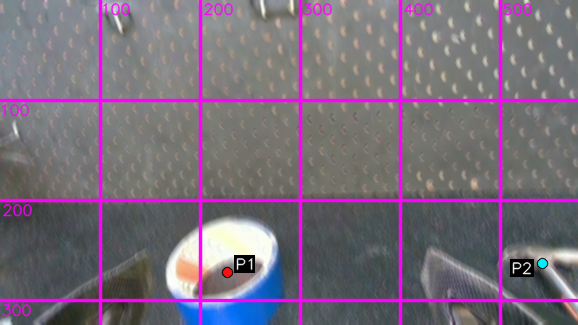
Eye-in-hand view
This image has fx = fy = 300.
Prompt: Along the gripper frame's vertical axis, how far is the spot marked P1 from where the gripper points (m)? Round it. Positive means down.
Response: 0.15

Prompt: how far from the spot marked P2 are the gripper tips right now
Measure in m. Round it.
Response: 0.26

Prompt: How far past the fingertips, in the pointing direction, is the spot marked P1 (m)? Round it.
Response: 0.13

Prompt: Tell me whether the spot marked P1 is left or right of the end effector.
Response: left

